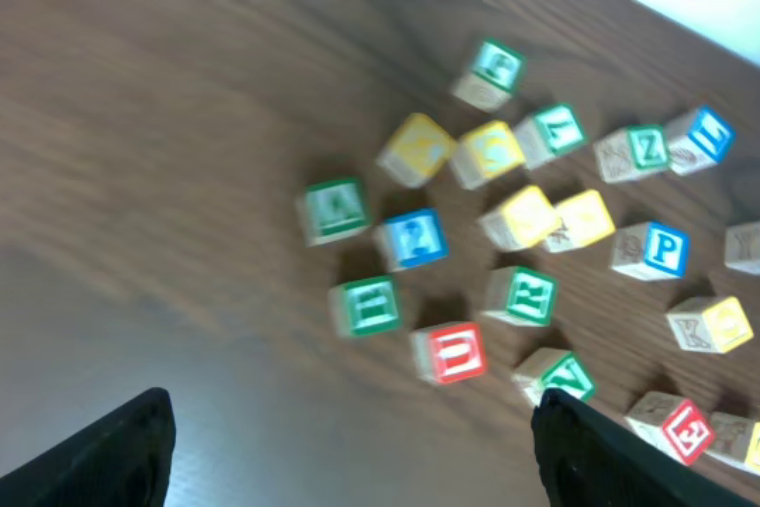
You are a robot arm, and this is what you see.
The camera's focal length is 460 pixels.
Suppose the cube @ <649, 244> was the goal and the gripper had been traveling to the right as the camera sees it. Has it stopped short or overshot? Stopped short
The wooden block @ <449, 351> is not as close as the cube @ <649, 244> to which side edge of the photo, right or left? Right
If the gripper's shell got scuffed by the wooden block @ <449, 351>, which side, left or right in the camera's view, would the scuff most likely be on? Right
